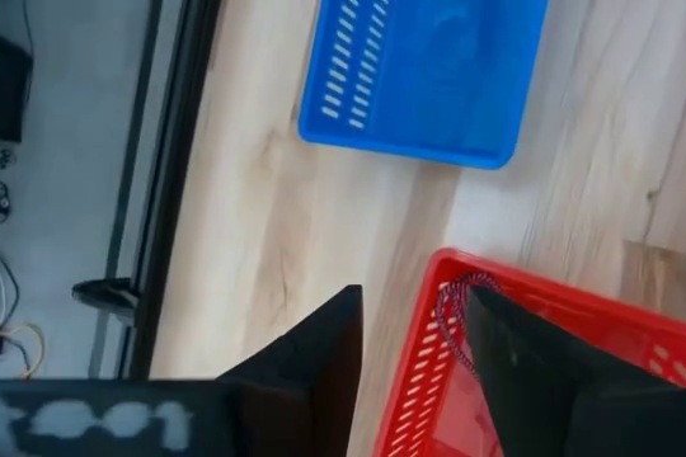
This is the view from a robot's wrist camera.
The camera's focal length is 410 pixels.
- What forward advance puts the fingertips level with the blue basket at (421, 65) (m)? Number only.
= 0.175
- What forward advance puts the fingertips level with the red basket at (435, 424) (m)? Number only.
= 0.093
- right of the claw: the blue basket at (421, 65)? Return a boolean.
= True
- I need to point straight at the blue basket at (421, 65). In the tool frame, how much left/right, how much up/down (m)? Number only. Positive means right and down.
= (0.014, -0.066)
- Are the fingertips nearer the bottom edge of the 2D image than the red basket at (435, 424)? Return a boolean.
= False
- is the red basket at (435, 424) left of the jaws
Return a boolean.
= False
